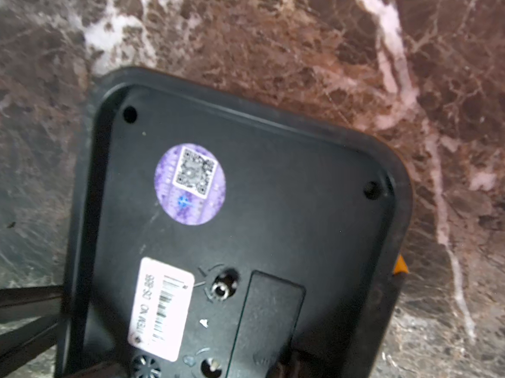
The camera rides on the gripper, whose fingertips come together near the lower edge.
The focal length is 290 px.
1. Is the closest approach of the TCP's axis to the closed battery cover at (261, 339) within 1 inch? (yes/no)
yes
